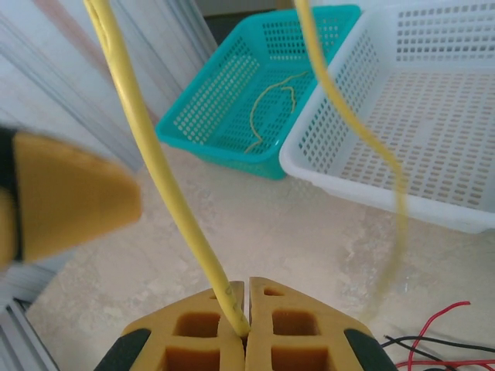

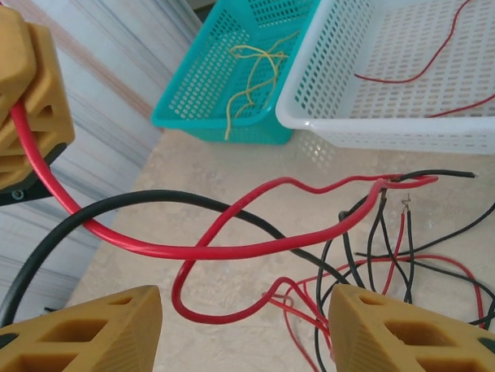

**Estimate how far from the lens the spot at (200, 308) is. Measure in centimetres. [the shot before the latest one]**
The camera is 7.3 cm from the spot at (200, 308).

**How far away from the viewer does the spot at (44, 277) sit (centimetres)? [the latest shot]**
It's 64.2 cm away.

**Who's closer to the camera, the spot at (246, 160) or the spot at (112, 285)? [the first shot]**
Going with the spot at (246, 160).

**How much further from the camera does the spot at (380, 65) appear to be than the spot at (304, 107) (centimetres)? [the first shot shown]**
It's 10.4 cm deeper.

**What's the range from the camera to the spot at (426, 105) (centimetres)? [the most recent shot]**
Close to 39.9 cm.

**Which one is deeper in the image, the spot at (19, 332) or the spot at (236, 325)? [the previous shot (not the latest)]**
Probably the spot at (19, 332).

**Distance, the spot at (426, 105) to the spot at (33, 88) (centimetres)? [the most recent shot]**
They're about 43.1 cm apart.

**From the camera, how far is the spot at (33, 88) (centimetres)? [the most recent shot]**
The camera is 7.7 cm from the spot at (33, 88).

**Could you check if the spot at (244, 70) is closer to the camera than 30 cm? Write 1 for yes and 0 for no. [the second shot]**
0

